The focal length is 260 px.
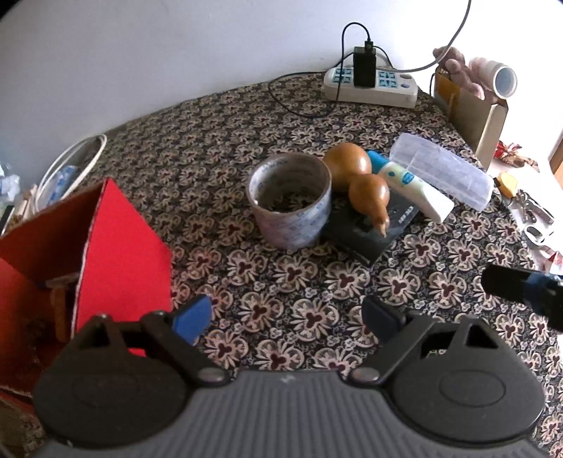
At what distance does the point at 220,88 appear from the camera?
509mm

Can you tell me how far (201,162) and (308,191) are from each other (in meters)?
0.185

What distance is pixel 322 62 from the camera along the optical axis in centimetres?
48.7

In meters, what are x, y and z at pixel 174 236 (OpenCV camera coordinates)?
(-0.144, 0.003, 0.303)

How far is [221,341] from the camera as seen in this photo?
8.98 inches

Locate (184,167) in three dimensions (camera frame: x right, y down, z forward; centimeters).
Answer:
(-16.5, -10.3, 37.6)

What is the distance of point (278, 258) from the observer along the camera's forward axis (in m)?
0.270

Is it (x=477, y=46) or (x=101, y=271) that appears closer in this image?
(x=101, y=271)

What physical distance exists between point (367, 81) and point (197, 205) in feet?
1.092

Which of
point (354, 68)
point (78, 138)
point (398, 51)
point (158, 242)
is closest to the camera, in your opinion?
point (158, 242)

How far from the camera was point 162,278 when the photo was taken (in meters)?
0.251

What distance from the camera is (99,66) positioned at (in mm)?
378

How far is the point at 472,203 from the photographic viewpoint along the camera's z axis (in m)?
0.270

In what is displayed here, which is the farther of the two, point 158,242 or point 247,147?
point 247,147

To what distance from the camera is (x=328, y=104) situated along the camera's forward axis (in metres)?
0.422

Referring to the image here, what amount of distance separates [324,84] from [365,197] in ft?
0.944

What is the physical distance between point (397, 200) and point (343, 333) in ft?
0.492

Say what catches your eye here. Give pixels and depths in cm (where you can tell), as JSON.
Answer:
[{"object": "clear plastic case", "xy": [443, 173]}, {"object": "black case", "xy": [370, 230], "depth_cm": 24.8}, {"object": "blue cap", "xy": [377, 160], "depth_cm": 30.0}, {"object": "power strip", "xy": [371, 95], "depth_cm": 39.1}, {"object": "brown gourd", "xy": [359, 183], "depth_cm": 24.2}, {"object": "open red box", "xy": [88, 254], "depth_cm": 14.0}]
